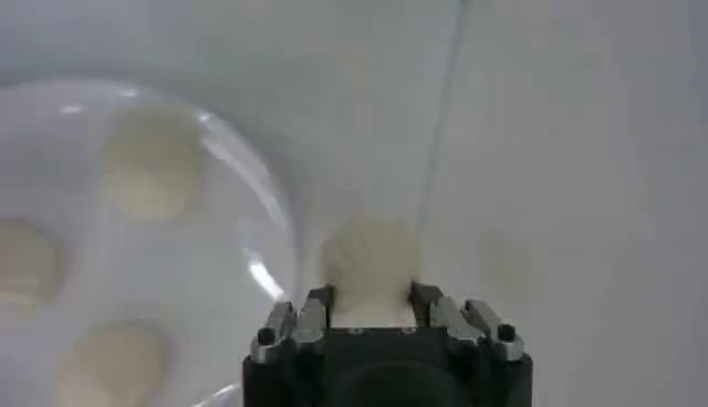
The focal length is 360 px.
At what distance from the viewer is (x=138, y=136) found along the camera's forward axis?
0.973ft

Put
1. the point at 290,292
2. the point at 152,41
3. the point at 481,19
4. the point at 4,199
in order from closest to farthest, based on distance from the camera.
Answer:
1. the point at 4,199
2. the point at 152,41
3. the point at 290,292
4. the point at 481,19

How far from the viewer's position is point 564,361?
1.154 ft

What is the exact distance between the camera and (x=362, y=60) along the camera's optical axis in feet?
1.264

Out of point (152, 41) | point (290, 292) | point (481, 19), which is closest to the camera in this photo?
point (152, 41)

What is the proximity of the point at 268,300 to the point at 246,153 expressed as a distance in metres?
0.143

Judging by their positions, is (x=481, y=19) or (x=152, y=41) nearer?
(x=152, y=41)

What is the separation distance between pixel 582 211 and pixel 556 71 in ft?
0.482

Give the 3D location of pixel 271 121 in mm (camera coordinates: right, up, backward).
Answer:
(-82, 84, -347)

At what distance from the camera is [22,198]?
10.50 inches

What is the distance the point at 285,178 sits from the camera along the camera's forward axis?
355mm

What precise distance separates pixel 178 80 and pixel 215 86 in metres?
0.030

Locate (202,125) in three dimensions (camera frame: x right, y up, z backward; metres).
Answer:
(-0.135, 0.073, -0.316)

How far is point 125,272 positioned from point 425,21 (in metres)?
0.402

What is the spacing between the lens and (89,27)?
28.3 cm

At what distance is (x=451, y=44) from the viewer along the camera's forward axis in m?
0.434

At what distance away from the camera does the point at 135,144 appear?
0.296 m

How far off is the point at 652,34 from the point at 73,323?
0.609 metres

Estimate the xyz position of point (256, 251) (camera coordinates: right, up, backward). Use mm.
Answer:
(-96, -41, -346)

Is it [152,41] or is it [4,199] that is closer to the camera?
[4,199]

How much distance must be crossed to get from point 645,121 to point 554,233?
16.2 cm

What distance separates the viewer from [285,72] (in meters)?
0.352
